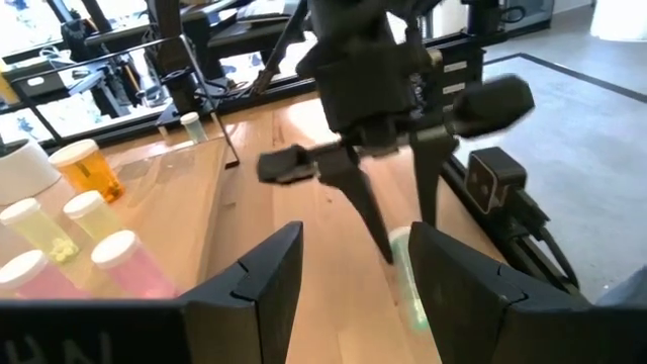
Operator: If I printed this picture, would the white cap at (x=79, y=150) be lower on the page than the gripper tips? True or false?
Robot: False
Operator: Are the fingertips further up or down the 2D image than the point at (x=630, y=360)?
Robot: Up
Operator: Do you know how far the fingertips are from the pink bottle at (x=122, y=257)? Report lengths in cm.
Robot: 17
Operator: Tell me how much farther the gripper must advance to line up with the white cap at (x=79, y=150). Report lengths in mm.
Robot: 245
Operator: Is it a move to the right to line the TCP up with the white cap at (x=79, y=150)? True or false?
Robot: False
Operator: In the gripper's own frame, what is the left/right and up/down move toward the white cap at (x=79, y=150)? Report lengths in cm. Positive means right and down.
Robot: (-28, 3)
